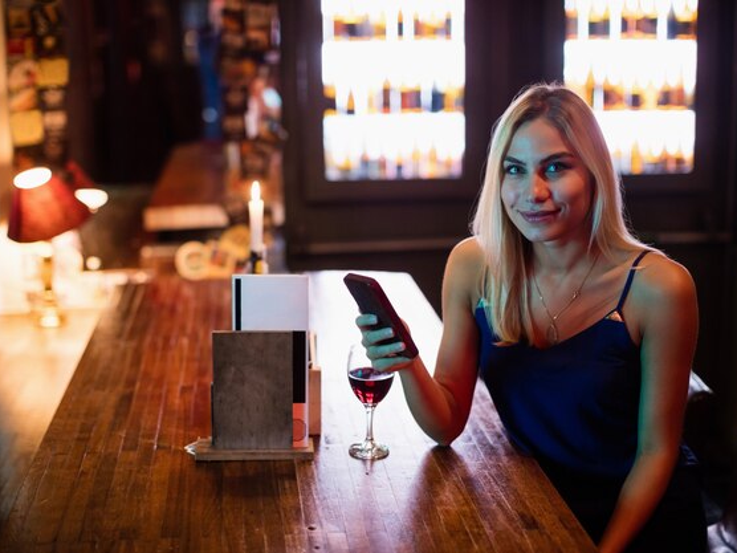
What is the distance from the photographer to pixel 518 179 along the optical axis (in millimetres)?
2237

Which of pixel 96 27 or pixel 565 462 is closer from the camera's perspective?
pixel 565 462

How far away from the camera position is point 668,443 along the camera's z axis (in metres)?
2.18

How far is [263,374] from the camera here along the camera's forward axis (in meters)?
2.07

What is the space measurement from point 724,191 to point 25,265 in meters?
3.16

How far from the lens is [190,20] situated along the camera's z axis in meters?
14.6

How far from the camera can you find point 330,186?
5.14 meters

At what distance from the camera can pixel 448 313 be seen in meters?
2.43

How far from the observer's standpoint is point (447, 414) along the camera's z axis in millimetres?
2206

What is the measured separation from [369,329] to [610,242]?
60 centimetres

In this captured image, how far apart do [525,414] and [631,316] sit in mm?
293

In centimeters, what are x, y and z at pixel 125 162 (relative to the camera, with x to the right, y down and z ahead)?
(-235, -110, 1073)

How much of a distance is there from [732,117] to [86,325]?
10.3ft

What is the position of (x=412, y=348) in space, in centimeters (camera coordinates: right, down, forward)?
(8, 13, 200)

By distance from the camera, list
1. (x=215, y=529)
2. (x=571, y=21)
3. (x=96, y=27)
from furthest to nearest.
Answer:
(x=96, y=27), (x=571, y=21), (x=215, y=529)

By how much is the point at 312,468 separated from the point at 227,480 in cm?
17

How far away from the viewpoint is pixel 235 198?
5.15m

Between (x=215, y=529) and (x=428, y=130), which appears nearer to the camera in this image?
(x=215, y=529)

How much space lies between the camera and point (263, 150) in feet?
17.7

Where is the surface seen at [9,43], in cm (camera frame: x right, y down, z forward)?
(-144, -94, 446)

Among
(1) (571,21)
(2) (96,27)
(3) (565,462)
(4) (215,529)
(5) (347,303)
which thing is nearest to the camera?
(4) (215,529)

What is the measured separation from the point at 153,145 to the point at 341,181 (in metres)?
6.62

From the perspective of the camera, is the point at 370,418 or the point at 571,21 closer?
the point at 370,418
